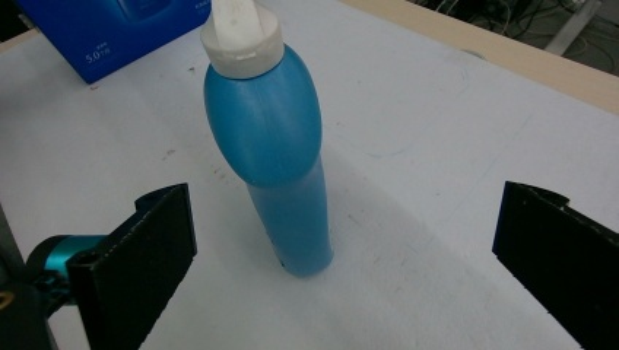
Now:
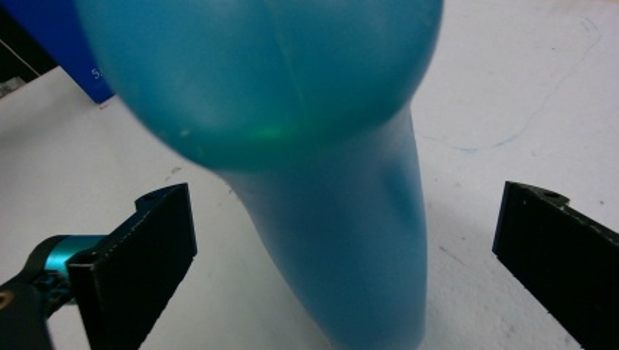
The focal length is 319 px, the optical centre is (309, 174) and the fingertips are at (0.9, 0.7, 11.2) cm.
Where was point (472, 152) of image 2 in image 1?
[377, 158]
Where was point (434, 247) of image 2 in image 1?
[345, 215]
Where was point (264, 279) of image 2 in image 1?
[244, 230]
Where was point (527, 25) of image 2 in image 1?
[430, 68]
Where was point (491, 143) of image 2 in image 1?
[389, 153]
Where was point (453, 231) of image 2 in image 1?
[357, 206]
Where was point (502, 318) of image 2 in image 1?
[374, 254]
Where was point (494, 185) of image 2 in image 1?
[385, 181]
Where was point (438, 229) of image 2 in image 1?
[349, 205]
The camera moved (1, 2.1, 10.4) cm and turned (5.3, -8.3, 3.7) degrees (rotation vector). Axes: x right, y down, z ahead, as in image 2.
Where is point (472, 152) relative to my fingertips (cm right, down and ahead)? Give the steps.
In image 1: (377, 158)
Lens distortion: small
Without the rotation = (377, 158) rotated by (-5.3, 8.3, -3.7) degrees = (427, 181)
Parallax in x = 427 - 472 = -45 px
Pixels from centre = 427 - 309 = 118 px
Depth = (focal length × move right - pixels from centre × move ahead) / parallax = (319 × 1 - 118 × 10.4) / (-45) = (319 - 1227.2) / (-45) = -908.2 / (-45) = 20.2 cm
Right of the camera = (x - centre x) × depth / focal length = (472 - 309) × 20.2 / 319 = 10.3 cm
Down from the camera = (y - centre y) × depth / focal length = (152 - 174) × 20.2 / 319 = -1.4 cm
From the fingertips = (right, down, depth) - fingertips = (10.3, -1.4, 20.2) - (0.9, 0.7, 11.2) = (9.4, -2.1, 9.0) cm
Between the fingers? no
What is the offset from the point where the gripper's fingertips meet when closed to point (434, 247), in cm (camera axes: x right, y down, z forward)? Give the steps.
In image 1: (345, 215)
Lens distortion: small
Without the rotation = (345, 215) rotated by (-5.3, 8.3, -3.7) degrees = (398, 243)
Parallax in x = 398 - 434 = -36 px
Pixels from centre = 398 - 309 = 89 px
Depth = (focal length × move right - pixels from centre × move ahead) / parallax = (319 × 1 - 89 × 10.4) / (-36) = (319 - 925.6) / (-36) = -606.6 / (-36) = 16.9 cm
Right of the camera = (x - centre x) × depth / focal length = (434 - 309) × 16.9 / 319 = 6.6 cm
Down from the camera = (y - centre y) × depth / focal length = (247 - 174) × 16.9 / 319 = 3.9 cm
From the fingertips = (right, down, depth) - fingertips = (6.6, 3.9, 16.9) - (0.9, 0.7, 11.2) = (5.7, 3.2, 5.7) cm
Between the fingers? no
